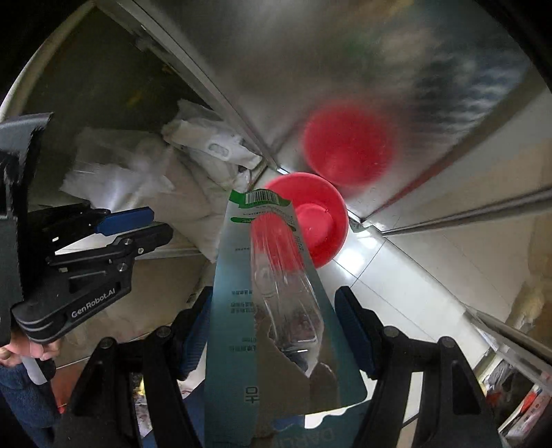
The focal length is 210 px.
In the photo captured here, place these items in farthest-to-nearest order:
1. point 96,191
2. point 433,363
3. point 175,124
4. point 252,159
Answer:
point 252,159, point 175,124, point 96,191, point 433,363

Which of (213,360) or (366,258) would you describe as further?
(366,258)

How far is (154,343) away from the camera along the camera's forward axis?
6.8 centimetres

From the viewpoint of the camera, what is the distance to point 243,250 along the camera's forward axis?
117mm

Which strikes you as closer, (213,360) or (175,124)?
(213,360)

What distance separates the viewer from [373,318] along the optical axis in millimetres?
87

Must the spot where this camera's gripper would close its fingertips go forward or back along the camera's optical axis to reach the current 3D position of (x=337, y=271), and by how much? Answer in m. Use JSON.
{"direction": "forward", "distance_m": 0.548}

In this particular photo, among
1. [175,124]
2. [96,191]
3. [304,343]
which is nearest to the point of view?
[304,343]

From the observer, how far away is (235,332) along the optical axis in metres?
0.094

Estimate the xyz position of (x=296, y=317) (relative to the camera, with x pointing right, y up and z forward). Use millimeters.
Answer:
(11, -41, 101)

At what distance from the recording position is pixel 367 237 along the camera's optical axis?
2.151 feet

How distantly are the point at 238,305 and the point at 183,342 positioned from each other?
0.035 metres

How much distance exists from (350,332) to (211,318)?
0.069 meters

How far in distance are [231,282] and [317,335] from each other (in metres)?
0.053

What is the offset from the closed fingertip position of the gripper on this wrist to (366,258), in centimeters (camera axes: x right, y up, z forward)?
(30.4, -3.9, 52.8)

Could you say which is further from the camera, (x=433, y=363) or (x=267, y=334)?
(x=267, y=334)

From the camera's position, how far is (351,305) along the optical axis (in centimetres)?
9.8

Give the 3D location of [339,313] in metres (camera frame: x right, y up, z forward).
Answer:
(0.035, -0.042, 0.106)

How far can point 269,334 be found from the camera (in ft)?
0.313

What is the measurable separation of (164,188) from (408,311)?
0.841 metres

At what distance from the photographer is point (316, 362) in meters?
0.086

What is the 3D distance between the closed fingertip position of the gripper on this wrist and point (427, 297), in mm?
755

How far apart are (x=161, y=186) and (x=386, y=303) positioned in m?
0.756

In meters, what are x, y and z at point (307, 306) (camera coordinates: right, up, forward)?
(0.016, -0.037, 0.104)

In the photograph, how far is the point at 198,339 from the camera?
8.8cm

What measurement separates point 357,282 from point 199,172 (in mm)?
589

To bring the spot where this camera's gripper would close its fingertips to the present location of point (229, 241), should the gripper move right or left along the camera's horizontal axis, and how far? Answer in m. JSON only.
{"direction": "left", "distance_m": 0.027}
